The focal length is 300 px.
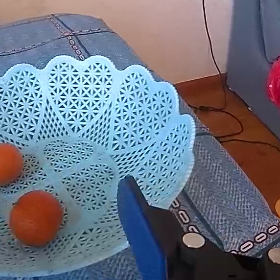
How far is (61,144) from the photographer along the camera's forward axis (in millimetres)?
269

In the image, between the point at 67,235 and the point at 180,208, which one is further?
the point at 180,208

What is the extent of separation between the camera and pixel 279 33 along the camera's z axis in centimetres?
120.2

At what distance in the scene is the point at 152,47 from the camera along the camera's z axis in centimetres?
134.3

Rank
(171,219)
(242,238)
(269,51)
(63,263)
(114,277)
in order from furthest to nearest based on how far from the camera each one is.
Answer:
(269,51)
(242,238)
(114,277)
(63,263)
(171,219)

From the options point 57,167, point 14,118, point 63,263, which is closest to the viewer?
point 63,263

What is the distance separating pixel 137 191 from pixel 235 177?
17.1 cm

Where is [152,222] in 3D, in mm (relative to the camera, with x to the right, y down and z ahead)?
(5, 26, 95)

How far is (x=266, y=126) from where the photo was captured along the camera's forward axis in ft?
4.717

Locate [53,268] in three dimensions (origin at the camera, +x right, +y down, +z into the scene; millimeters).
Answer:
(-40, 67, 141)

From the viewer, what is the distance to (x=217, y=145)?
0.946 feet

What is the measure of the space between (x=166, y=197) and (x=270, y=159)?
1.258 metres

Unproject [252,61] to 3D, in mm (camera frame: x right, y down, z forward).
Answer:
(578, -356, 1393)

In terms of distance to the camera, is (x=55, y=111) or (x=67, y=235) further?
(x=55, y=111)

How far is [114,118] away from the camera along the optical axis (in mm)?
273

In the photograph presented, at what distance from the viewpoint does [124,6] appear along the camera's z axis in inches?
45.81

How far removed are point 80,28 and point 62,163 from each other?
289 mm

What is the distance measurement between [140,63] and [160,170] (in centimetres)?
21.0

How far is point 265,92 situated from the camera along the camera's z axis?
137.3cm

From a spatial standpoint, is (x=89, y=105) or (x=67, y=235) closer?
(x=67, y=235)

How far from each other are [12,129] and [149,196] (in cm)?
15.0

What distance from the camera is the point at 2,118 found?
26.6 centimetres

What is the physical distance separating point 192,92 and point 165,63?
0.866 ft
